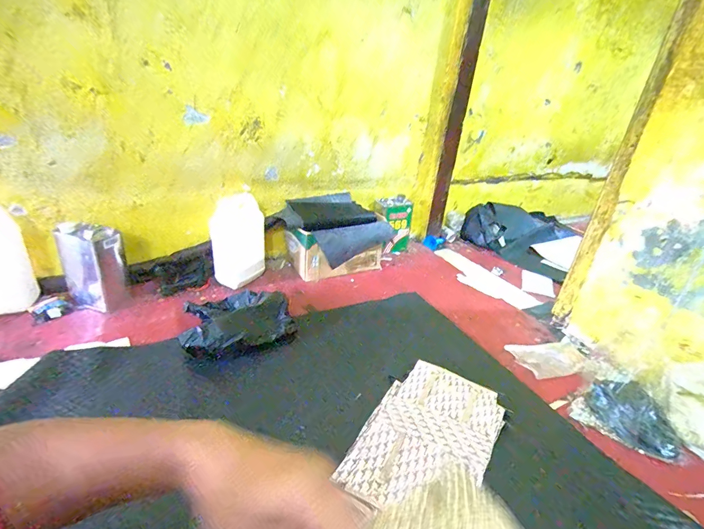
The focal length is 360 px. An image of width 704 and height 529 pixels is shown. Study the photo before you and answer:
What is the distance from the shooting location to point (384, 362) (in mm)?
1120

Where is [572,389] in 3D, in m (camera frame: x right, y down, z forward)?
(0.656, 0.370, 1.071)

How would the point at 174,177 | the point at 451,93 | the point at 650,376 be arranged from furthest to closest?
the point at 451,93 → the point at 174,177 → the point at 650,376

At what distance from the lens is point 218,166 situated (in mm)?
1475

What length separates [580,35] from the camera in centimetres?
210.0

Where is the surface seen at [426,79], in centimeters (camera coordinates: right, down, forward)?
(35.5, -88.0, 172.0)

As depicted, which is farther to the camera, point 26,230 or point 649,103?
point 26,230

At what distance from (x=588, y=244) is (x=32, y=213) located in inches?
75.91

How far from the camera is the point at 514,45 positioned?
1.846 m

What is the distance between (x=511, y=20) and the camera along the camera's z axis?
175.6 cm

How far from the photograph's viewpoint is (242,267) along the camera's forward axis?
4.837 feet

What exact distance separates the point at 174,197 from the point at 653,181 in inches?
64.38

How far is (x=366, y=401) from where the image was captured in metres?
1.014

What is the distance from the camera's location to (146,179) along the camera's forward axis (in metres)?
1.331

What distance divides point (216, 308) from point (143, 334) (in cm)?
23.7

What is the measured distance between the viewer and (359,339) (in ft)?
3.802

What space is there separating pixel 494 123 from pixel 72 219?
82.02 inches

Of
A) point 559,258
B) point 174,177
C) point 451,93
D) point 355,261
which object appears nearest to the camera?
point 174,177

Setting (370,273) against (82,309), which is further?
(370,273)

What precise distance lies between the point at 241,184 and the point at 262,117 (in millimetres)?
288

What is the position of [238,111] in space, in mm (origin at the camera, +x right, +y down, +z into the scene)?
(-435, -587, 1387)

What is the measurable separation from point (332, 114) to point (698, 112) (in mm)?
1178

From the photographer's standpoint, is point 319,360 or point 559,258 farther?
point 559,258
